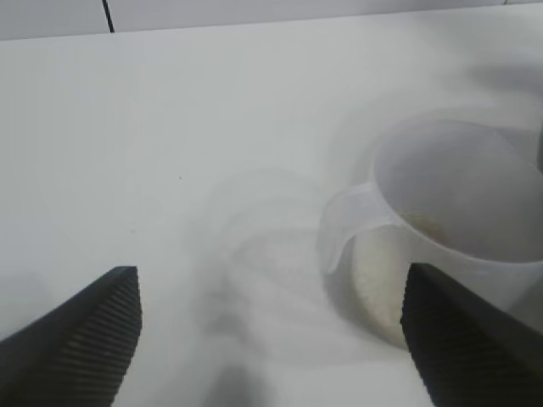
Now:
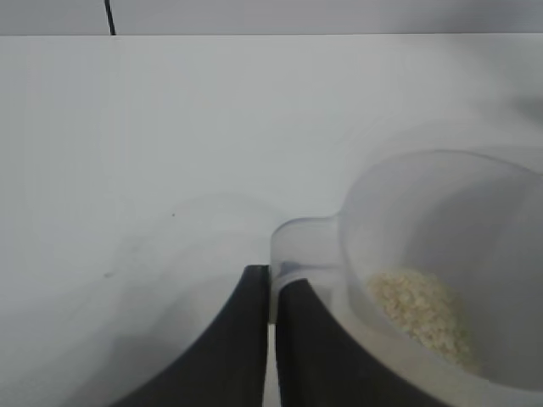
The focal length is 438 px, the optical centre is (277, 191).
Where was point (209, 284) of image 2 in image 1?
[215, 229]
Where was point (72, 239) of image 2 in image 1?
[100, 202]
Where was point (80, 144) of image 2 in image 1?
[95, 125]
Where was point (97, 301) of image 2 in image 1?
[127, 247]
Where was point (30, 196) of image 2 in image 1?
[59, 170]
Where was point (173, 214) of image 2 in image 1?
[181, 177]
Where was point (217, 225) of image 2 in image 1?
[218, 183]
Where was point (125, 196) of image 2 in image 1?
[139, 165]
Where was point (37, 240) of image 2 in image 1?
[71, 204]
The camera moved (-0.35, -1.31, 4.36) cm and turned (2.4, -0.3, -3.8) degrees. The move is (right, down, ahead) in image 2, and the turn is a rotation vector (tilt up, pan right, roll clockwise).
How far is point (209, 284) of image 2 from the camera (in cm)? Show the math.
Match in image 1: (215, 229)
Lens distortion: small
Corrected for the turn = (215, 229) rotated by (-2.4, 0.3, 3.8) degrees = (214, 243)
Parallax in y = 243 - 284 = -41 px
Pixels from centre = 243 - 191 = 52 px
Depth = (focal length · move down - pixels from centre · move ahead) / parallax = (438 · (-1.31) - 52 · 4.36) / (-41) = (-573.78 - 226.72) / (-41) = -800.5 / (-41) = 19.5 cm
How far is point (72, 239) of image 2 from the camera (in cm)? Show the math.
Match in image 1: (100, 202)
Lens distortion: small
Corrected for the turn = (100, 202) rotated by (-2.4, 0.3, 3.8) degrees = (101, 209)
Parallax in y = 209 - 239 = -30 px
Pixels from centre = 209 - 191 = 18 px
Depth = (focal length · move down - pixels from centre · move ahead) / parallax = (438 · (-1.31) - 18 · 4.36) / (-30) = (-573.78 - 78.48) / (-30) = -652.26 / (-30) = 21.7 cm
